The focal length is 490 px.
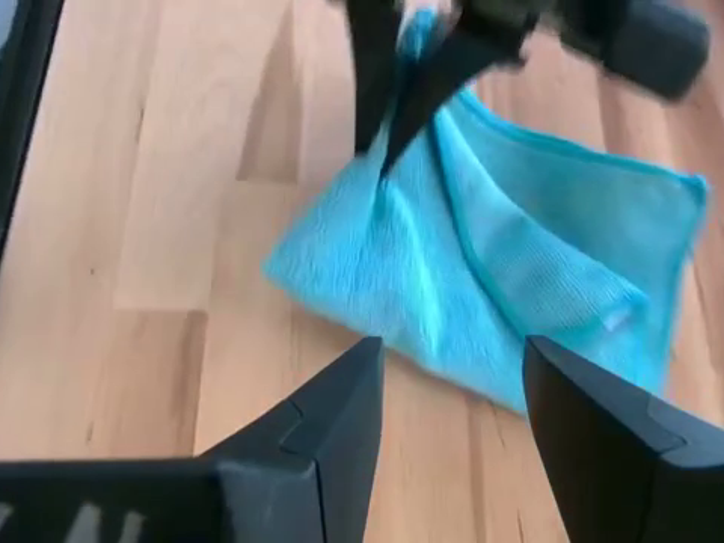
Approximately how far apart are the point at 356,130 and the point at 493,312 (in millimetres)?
110

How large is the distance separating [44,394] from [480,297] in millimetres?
200

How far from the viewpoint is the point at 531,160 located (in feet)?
0.866

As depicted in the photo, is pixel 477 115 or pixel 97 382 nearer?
pixel 97 382

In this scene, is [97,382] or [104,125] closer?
[97,382]

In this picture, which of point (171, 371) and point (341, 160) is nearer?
point (171, 371)

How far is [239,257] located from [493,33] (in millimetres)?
152

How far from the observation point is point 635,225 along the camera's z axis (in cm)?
25.5

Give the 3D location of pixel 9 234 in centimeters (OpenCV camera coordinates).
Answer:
(-16.3, -1.7, 24.4)

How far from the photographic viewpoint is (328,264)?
235mm

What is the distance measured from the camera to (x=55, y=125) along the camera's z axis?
262mm

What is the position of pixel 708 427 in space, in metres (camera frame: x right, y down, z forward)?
(0.047, 0.021, 0.061)

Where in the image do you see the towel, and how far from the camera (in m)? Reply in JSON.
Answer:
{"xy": [510, 273], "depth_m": 0.240}

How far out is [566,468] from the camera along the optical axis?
0.265 ft

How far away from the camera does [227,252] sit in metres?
0.248

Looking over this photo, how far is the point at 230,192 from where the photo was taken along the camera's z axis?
0.257 meters

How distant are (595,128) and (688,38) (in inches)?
5.29

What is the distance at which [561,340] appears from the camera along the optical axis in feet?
0.760
